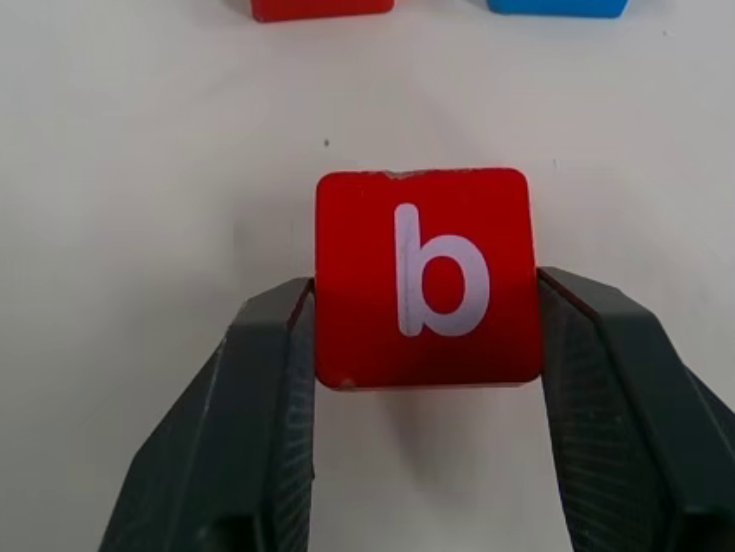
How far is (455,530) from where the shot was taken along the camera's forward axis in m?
0.11

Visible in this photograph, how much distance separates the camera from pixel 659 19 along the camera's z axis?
0.15 m

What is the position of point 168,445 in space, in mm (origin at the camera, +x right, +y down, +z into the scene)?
(-19, 17, 68)

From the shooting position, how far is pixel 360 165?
13.6 cm

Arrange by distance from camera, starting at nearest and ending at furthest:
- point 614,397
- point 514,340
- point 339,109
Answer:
point 614,397
point 514,340
point 339,109

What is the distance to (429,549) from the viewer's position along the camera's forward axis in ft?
0.35

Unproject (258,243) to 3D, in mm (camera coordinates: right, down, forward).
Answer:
(-21, -6, 130)

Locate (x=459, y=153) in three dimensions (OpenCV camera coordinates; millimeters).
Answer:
(19, -25, 138)

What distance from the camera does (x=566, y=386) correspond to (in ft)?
0.28

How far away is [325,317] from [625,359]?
4.3cm

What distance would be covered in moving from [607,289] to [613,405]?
2.5cm

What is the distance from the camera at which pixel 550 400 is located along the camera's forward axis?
9.5cm

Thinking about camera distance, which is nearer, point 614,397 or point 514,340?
point 614,397

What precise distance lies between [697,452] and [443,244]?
1.83 inches

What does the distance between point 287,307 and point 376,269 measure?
1.7 centimetres

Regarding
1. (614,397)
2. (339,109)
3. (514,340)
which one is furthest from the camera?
(339,109)

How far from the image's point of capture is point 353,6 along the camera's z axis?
0.15 meters

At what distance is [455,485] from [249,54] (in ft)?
0.32

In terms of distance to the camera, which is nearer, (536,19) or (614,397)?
(614,397)

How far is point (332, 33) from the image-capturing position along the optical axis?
0.491 ft

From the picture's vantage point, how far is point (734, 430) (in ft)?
0.21

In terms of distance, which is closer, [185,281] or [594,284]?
[594,284]

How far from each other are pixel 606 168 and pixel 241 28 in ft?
0.28
